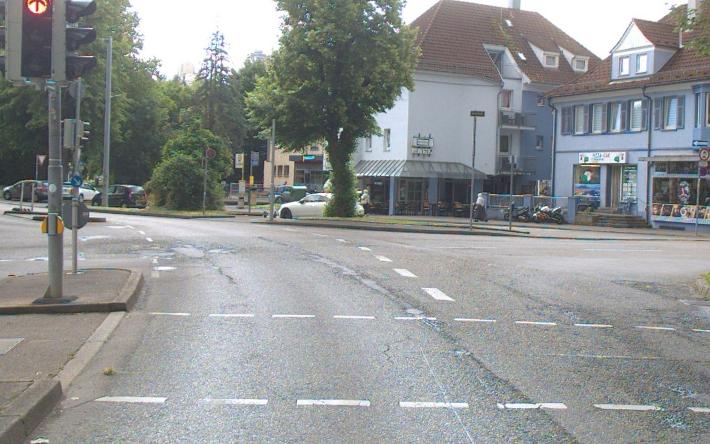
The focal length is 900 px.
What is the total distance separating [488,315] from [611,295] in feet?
11.9

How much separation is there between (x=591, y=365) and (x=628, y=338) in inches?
66.4

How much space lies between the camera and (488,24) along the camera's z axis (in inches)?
2475

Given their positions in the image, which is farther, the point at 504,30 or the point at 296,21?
the point at 504,30

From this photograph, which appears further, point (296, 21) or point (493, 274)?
point (296, 21)

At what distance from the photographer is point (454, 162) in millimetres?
57705

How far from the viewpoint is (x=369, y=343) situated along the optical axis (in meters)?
8.62

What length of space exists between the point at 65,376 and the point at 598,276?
11986mm

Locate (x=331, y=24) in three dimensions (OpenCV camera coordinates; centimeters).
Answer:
(-88, -699, 3324)

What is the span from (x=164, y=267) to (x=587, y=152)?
129 ft

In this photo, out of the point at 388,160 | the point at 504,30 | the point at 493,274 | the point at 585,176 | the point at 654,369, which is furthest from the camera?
the point at 504,30

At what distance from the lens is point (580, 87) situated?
2052 inches

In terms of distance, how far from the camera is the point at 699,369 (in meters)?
7.80

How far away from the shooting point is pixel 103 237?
24.4 metres

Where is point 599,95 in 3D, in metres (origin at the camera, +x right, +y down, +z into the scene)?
(14.00, -6.87, 50.54)

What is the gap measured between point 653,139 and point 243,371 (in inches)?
1695

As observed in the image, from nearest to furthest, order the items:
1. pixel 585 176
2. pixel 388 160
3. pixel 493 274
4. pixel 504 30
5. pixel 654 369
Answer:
1. pixel 654 369
2. pixel 493 274
3. pixel 585 176
4. pixel 388 160
5. pixel 504 30

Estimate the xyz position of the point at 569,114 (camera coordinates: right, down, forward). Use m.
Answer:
(12.86, -6.15, 53.05)

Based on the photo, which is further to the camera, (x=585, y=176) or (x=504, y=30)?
(x=504, y=30)

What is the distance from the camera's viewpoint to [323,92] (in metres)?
37.4

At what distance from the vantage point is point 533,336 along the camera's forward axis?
9299 millimetres

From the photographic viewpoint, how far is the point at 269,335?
29.8ft

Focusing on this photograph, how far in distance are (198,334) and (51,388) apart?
2.92m
